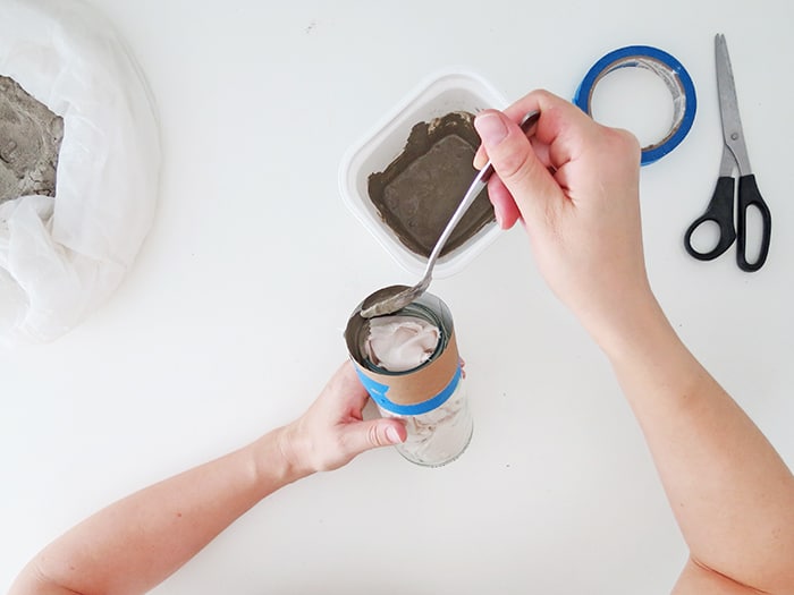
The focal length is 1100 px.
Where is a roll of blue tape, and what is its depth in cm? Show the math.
Pixel: (664, 73)
Endpoints: (604, 57), (691, 124)
Apparent span = √((691 − 604)² + (124 − 57)²) = 110 px
Physical span ≈ 9.2 cm
Distance = focal length × physical span / apparent span = 1100 × 9.2 / 110 = 92.0 cm
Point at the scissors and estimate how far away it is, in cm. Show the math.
Pixel: (727, 180)
Endpoints: (720, 33), (741, 269)
Apparent span = √((741 − 720)² + (269 − 33)²) = 237 px
Physical span ≈ 19.8 cm
Distance = focal length × physical span / apparent span = 1100 × 19.8 / 237 = 91.9 cm
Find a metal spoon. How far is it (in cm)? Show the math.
Pixel: (410, 295)
Endpoints: (371, 317), (537, 111)
Apparent span = √((537 − 371)² + (317 − 111)²) = 265 px
Physical span ≈ 19.1 cm
Distance = focal length × physical span / apparent span = 1100 × 19.1 / 265 = 79.3 cm
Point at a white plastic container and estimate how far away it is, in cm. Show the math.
Pixel: (394, 145)
Endpoints: (391, 256), (439, 73)
Apparent span = √((439 − 391)² + (256 − 73)²) = 189 px
Physical span ≈ 15.2 cm
Distance = focal length × physical span / apparent span = 1100 × 15.2 / 189 = 88.5 cm
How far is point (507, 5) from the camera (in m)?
0.941
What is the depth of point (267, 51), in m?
0.960
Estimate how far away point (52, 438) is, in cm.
97.8
